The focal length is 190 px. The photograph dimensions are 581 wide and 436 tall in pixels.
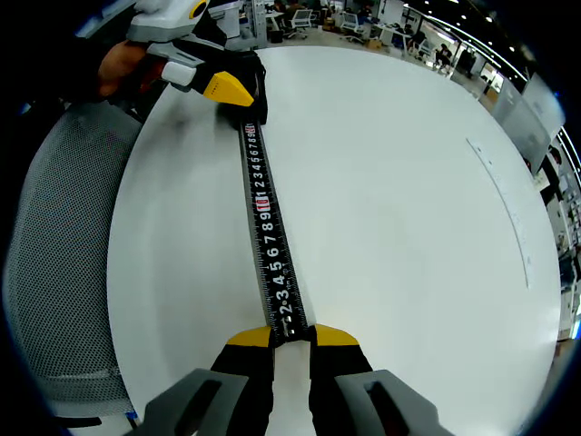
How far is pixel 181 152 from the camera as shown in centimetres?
18.7

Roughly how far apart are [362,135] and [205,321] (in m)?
0.244

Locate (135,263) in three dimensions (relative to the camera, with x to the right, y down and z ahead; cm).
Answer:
(-15.5, 3.2, 14.2)

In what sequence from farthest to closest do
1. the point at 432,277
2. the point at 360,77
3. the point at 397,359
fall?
the point at 360,77, the point at 432,277, the point at 397,359

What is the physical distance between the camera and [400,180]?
173mm

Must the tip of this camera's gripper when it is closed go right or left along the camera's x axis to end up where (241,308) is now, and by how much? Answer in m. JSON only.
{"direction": "left", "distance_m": 0.042}

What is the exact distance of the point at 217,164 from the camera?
0.178 m

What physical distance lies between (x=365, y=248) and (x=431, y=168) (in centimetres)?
14.8

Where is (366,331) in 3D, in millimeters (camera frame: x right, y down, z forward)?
(57, 78, 127)

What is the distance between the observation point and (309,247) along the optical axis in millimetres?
150

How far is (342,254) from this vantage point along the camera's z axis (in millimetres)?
148

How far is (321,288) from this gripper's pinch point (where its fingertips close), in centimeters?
2.9

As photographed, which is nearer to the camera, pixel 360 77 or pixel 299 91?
pixel 299 91

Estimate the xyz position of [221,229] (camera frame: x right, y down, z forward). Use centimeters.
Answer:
(-6.0, -0.1, 15.5)

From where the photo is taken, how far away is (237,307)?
134 mm

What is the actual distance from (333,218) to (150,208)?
18.5 cm

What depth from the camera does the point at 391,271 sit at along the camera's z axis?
0.143 m

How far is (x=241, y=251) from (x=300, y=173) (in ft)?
0.285

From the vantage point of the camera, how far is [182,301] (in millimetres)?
133

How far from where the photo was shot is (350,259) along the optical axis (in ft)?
0.481

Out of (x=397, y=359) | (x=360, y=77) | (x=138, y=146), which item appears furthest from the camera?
(x=360, y=77)

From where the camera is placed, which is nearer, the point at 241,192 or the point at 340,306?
the point at 340,306

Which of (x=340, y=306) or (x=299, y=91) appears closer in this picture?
(x=340, y=306)

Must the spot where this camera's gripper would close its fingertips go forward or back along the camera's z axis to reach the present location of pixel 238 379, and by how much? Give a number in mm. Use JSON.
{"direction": "back", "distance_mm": 72}

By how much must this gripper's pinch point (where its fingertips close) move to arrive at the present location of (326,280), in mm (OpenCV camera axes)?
(22, -24, 16)

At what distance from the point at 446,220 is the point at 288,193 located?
17.1 cm

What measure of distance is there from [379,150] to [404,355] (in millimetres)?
208
